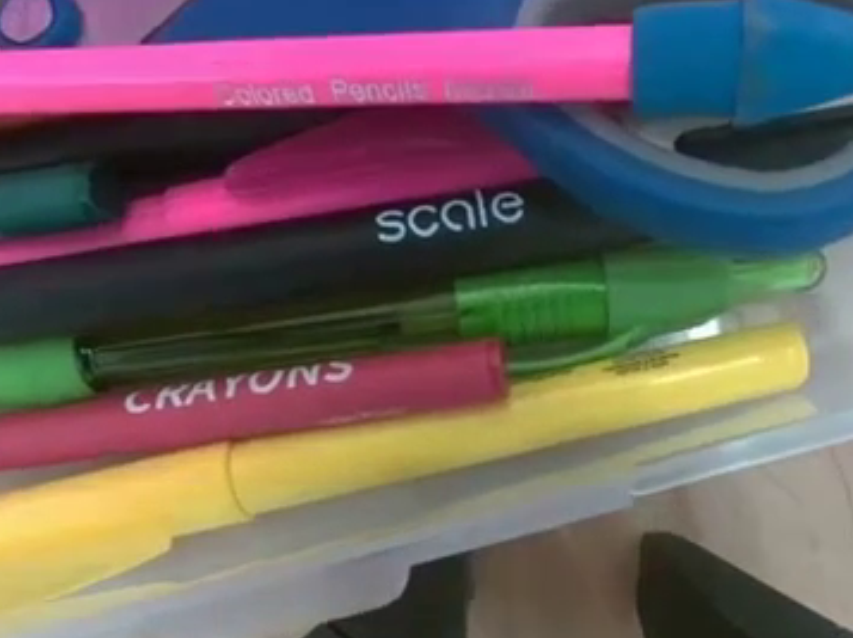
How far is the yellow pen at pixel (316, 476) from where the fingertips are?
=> 35 millimeters
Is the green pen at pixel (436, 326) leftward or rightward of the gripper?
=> left
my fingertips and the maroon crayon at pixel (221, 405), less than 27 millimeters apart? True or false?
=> false
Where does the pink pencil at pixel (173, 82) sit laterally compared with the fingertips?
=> left by 41 millimeters
